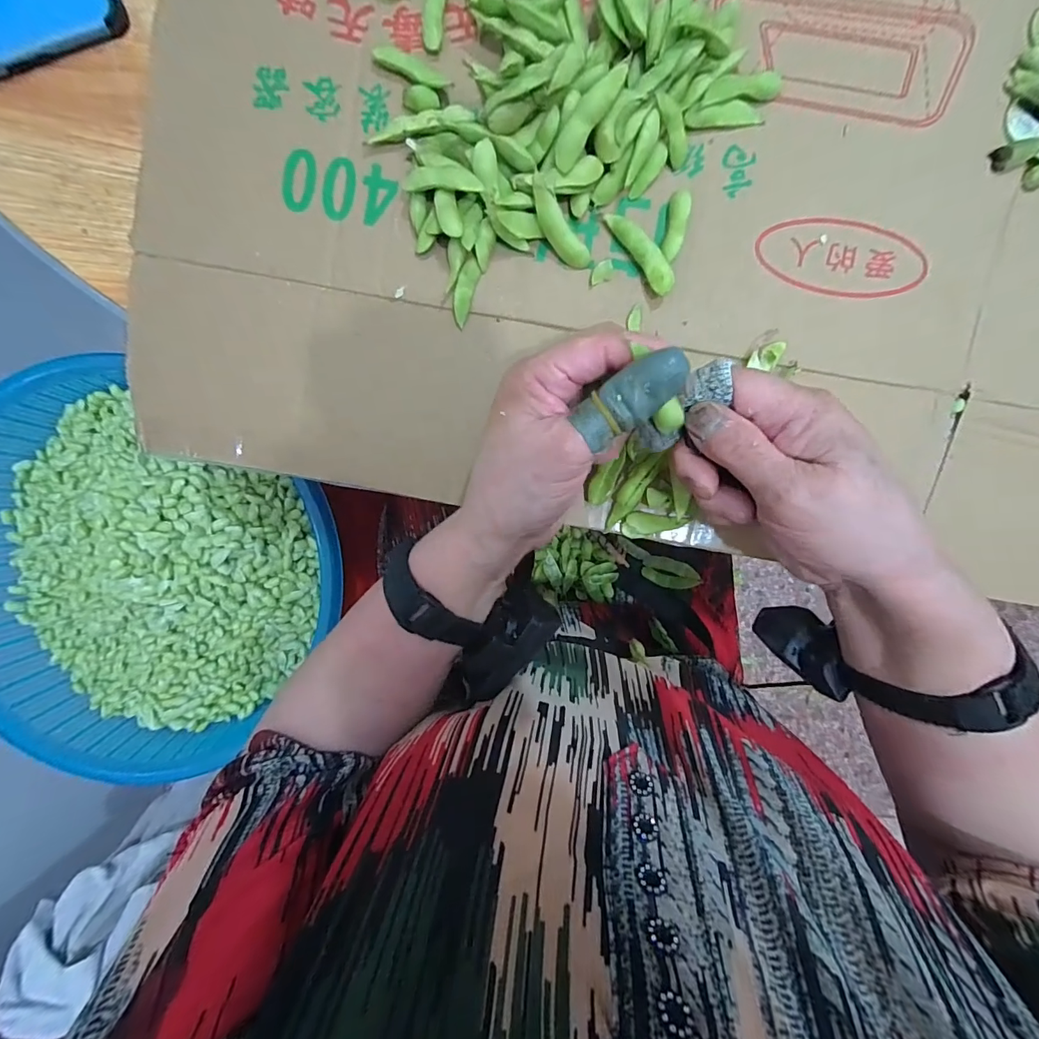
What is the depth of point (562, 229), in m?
0.24
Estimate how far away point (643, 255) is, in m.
0.25
